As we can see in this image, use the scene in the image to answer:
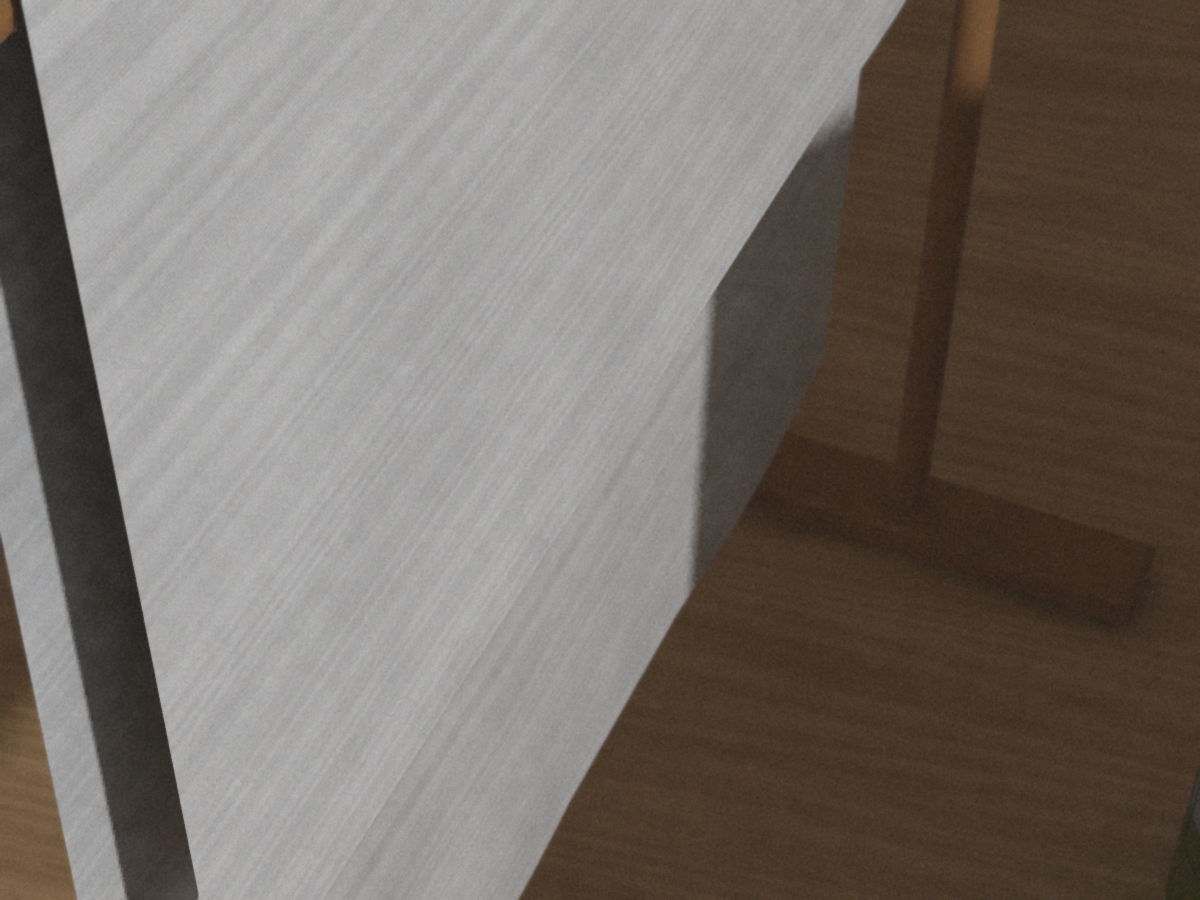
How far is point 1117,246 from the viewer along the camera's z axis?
0.932 meters

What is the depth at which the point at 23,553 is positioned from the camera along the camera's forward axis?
304 millimetres

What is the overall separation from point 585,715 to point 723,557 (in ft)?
0.781

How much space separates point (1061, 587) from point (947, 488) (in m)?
0.053

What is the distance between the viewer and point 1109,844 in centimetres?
73.3

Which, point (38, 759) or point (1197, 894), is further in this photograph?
point (38, 759)

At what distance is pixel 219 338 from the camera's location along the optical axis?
294 mm

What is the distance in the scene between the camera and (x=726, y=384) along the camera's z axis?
60.6 centimetres

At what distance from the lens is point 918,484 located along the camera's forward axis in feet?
2.642

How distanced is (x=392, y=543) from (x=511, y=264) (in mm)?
47

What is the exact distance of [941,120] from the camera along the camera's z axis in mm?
709

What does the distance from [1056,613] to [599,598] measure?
280 millimetres

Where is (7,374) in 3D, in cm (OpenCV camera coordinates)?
(-6.9, -0.9, 28.7)

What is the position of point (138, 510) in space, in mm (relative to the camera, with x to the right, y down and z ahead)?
(-53, 7, 287)

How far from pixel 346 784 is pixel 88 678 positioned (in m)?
0.055

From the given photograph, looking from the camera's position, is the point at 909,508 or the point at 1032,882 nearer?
the point at 1032,882

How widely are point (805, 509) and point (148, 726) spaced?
0.485 m

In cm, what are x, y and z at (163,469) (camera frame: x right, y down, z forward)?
(-5.1, 0.2, 29.0)

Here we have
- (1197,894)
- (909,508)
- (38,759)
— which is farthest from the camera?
(909,508)

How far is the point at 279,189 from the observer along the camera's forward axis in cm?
29.7

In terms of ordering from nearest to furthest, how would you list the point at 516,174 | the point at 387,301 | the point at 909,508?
1. the point at 387,301
2. the point at 516,174
3. the point at 909,508

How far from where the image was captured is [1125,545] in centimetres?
80.4

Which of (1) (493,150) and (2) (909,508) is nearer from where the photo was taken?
(1) (493,150)
